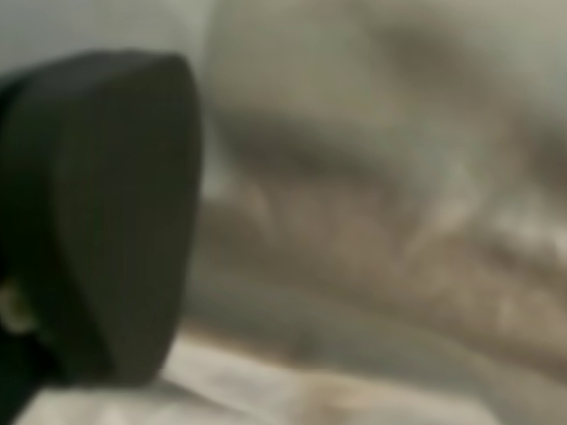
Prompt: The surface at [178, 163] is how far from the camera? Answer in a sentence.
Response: The estimated depth of the surface at [178, 163] from the camera is 3.9 inches.

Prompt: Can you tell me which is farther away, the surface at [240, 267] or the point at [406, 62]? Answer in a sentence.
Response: Of the pair the surface at [240, 267] and the point at [406, 62], the one farther out is the surface at [240, 267].

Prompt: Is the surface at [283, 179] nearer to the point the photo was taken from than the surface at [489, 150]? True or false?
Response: False.

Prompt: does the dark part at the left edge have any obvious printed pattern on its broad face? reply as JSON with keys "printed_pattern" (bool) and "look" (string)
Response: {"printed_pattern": false, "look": "plain, dark"}

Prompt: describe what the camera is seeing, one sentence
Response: A very blurry close-up with a dark gripper finger on the left and soft-looking grey and beige-brown material, possibly rumpled fabric, filling the rest.

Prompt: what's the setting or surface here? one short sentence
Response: It's too blurry and close-up to tell the setting or surface.

